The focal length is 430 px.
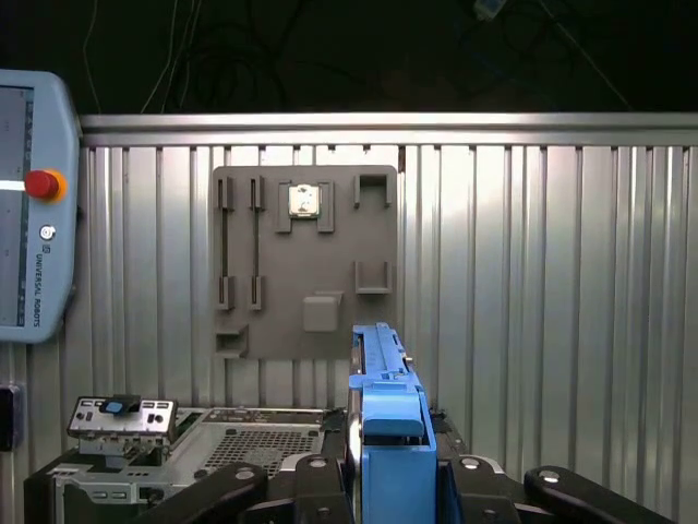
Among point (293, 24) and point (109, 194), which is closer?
point (109, 194)

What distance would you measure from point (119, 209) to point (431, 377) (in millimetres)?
409

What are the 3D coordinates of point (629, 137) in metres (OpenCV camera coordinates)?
(0.316, -0.146, 0.479)

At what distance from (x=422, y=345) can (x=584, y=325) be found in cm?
18.5

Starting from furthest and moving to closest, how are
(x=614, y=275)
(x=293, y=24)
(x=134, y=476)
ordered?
1. (x=293, y=24)
2. (x=614, y=275)
3. (x=134, y=476)

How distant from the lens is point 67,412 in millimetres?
506

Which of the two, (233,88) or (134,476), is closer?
(134,476)

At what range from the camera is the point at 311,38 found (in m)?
1.296

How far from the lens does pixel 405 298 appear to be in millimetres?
493

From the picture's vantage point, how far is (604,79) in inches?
50.46

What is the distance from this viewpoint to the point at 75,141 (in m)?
0.465

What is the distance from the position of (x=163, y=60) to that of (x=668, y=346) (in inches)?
57.42

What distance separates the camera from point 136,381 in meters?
0.504

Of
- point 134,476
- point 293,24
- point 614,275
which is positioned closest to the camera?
point 134,476

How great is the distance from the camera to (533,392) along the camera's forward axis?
0.491 meters

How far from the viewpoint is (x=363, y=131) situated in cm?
48.9

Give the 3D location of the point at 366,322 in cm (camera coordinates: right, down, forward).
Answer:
(2.0, 6.2, 48.5)

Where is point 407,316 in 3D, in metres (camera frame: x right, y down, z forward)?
(0.067, 0.055, 0.493)

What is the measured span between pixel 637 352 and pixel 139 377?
0.576 metres

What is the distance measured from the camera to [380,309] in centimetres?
48.7

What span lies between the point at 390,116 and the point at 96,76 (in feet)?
4.177

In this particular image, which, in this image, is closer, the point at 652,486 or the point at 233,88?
the point at 652,486

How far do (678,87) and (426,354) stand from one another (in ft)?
4.452
